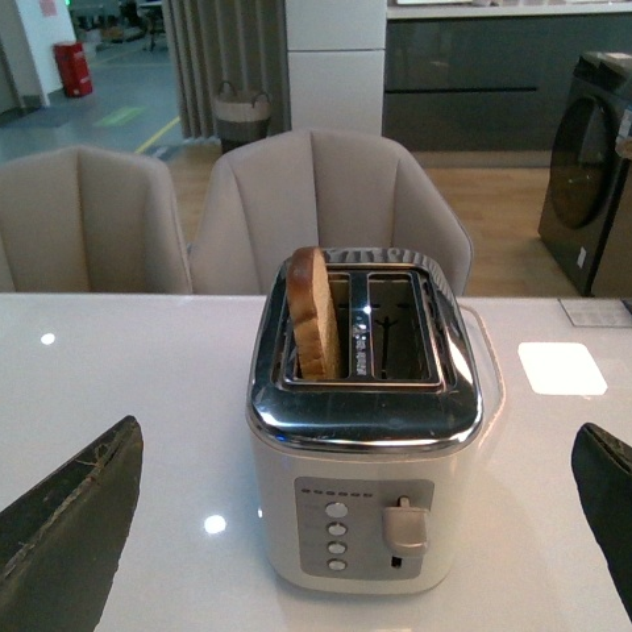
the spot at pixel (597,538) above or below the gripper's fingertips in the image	below
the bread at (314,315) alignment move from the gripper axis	left 0.8 cm, then down 10.7 cm
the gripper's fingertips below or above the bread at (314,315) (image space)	below
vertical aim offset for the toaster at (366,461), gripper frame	down 15.3 cm
